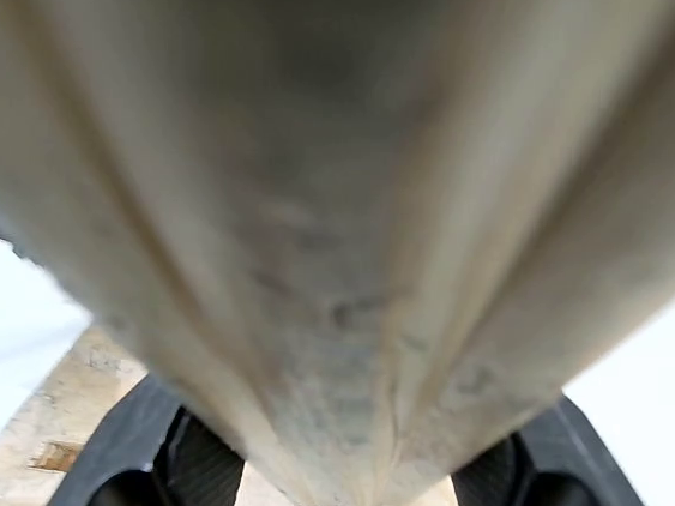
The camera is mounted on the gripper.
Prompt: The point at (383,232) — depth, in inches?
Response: 1.6in.

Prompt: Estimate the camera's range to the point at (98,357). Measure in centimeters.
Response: I'd say 19.6cm.

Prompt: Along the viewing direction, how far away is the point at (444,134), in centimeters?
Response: The point at (444,134) sits about 3.7cm away.

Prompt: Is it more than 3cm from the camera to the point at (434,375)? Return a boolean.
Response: True

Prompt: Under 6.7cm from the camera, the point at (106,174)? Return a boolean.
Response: True

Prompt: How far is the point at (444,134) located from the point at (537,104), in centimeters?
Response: approx 0.9cm

